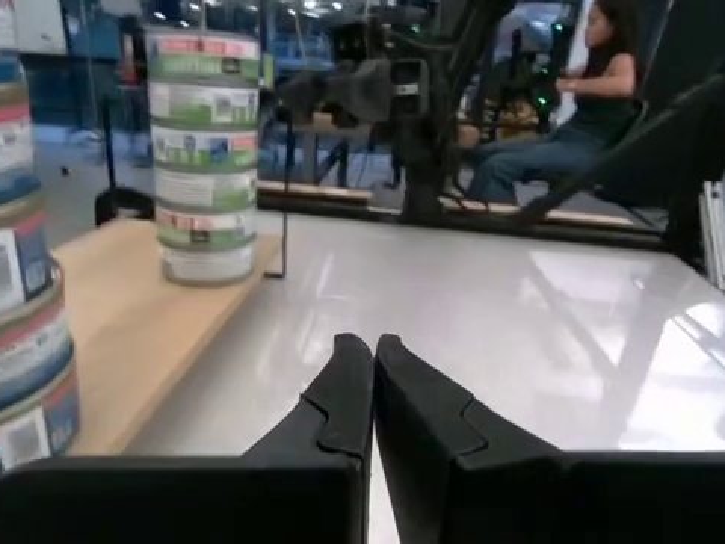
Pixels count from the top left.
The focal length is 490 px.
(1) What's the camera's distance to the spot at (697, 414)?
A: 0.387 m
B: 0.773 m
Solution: A
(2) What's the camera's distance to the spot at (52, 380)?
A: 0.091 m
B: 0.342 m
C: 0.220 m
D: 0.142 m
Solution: C
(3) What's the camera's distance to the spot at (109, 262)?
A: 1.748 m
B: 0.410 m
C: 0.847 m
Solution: B
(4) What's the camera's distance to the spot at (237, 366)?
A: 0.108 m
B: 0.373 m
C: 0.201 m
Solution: B
